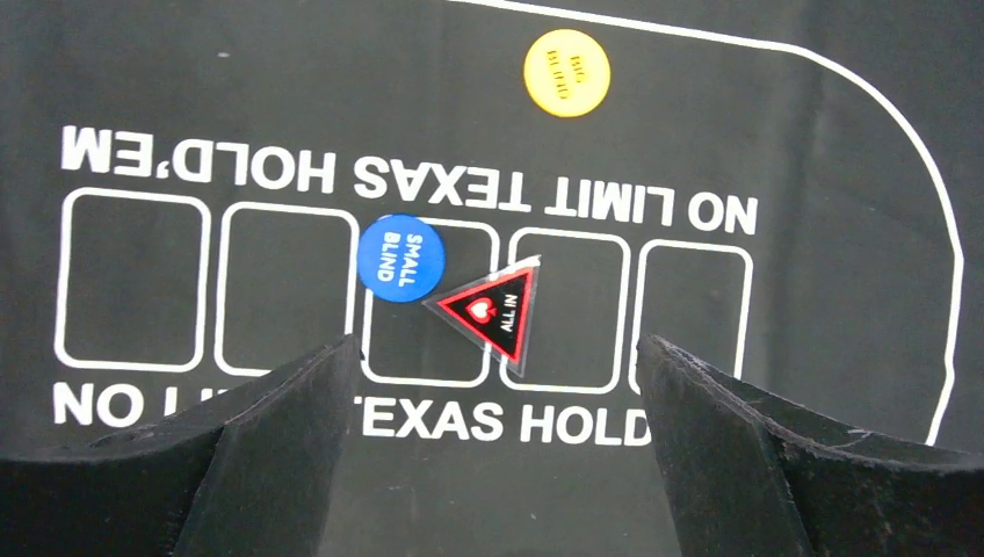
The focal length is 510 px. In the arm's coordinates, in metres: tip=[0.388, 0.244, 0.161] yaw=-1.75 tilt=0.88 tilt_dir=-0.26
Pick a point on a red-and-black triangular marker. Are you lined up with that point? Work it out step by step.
Red-and-black triangular marker: pixel (486, 308)
Going straight down, the gripper lands at: (472, 347)
Offset right in the image ≈ 0.008 m
Offset up in the image ≈ 0.022 m
Image right, in the arm's axes = (cos(yaw), sin(yaw)) = (cos(-1.75), sin(-1.75)) = (-0.178, -0.984)
Image up, in the arm's axes = (-sin(yaw), cos(yaw)) = (0.984, -0.178)
Move = offset right · image right + offset up · image up = 0.008 · (-0.178, -0.984) + 0.022 · (0.984, -0.178) = (0.020, -0.012) m
Goal = tip + move = (0.388, 0.244) + (0.020, -0.012) = (0.408, 0.232) m
Length of the move = √(0.020² + (-0.012)²) = 0.023 m
Lined up (within 0.02 m)? 0.023 ≥ 0.02, so no
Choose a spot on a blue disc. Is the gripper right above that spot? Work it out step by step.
Blue disc: pixel (400, 246)
Going straight down, the gripper lands at: (472, 347)
Offset right in the image ≈ -0.040 m
Offset up in the image ≈ 0.056 m
Image right, in the arm's axes = (cos(yaw), sin(yaw)) = (cos(-1.75), sin(-1.75)) = (-0.178, -0.984)
Image up, in the arm's axes = (-sin(yaw), cos(yaw)) = (0.984, -0.178)
Move = offset right · image right + offset up · image up = -0.040 · (-0.178, -0.984) + 0.056 · (0.984, -0.178) = (0.062, 0.029) m
Goal = tip + move = (0.388, 0.244) + (0.062, 0.029) = (0.450, 0.273) m
Length of the move = √(0.062² + 0.029²) = 0.068 m
Lined up (within 0.02 m)? 0.068 ≥ 0.02, so no
